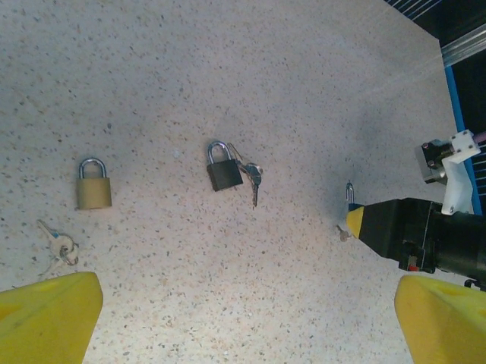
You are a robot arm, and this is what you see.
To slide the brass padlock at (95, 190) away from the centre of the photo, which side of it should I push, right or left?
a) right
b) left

a

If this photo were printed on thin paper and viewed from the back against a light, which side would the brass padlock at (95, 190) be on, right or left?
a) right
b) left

a

